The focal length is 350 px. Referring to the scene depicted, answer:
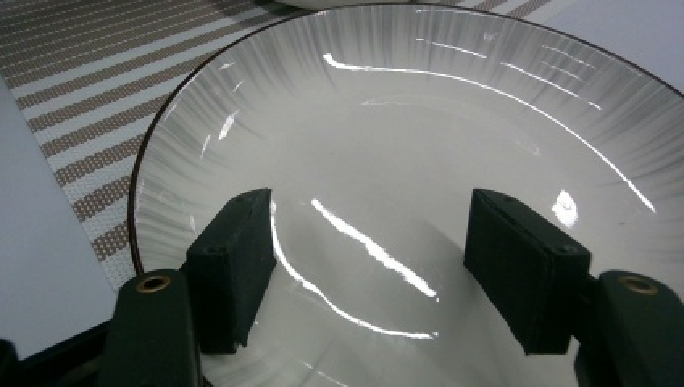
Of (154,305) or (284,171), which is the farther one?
(284,171)

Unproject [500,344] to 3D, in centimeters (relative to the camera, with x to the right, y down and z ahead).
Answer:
(4.4, 4.2, 9.6)

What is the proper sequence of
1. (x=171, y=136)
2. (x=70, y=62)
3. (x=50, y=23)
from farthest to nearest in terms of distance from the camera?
(x=50, y=23)
(x=70, y=62)
(x=171, y=136)

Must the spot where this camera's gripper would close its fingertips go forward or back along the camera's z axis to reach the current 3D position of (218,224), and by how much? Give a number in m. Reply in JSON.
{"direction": "back", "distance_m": 0.038}

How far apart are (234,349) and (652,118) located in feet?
0.507

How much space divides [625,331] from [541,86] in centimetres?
12.9

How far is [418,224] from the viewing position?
0.400ft

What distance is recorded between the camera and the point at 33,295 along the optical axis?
0.380ft

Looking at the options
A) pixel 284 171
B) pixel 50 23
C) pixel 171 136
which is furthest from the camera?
pixel 50 23

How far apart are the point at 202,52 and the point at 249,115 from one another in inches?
4.00

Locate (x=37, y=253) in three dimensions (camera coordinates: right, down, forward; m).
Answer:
(-0.110, 0.022, 0.126)

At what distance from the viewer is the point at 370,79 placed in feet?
0.540

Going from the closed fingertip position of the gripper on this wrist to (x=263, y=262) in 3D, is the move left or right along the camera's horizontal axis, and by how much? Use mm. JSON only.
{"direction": "left", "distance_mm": 28}

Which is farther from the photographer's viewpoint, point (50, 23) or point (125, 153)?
point (50, 23)

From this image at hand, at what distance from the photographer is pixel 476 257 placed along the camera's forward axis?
0.092 metres

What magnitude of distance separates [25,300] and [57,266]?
0.013m

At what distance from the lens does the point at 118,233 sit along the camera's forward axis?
0.131 metres

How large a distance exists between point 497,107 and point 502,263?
9.8 cm

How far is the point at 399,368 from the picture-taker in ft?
0.303

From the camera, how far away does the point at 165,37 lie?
0.223 meters

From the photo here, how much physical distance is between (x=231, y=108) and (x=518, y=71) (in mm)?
125

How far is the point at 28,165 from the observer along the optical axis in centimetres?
15.2

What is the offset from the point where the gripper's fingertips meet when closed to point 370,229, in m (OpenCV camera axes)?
(0.001, 0.006, 0.009)

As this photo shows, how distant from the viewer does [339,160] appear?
140 millimetres

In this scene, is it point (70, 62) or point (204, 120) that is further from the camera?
point (70, 62)

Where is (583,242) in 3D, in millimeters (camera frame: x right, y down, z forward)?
(78, 16, 113)

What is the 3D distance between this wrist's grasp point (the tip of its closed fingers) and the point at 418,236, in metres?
0.020
